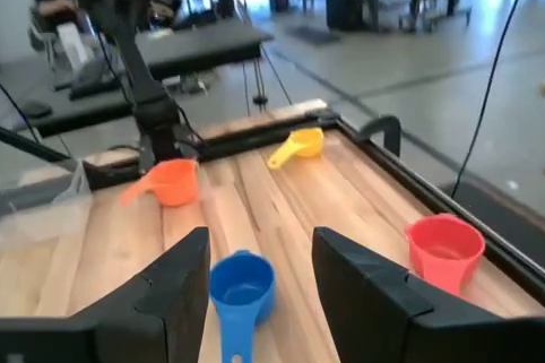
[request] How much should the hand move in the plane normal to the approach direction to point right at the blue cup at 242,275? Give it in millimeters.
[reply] Right by 3 millimeters / down by 216 millimeters
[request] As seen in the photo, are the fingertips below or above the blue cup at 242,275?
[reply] Above
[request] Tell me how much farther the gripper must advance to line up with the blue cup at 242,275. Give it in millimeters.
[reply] 287 millimeters
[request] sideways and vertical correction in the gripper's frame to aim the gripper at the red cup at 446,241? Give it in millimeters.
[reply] Right by 252 millimeters / down by 173 millimeters
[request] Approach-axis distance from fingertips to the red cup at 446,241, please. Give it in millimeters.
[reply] 294 millimeters
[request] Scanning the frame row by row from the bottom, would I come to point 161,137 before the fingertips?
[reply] No
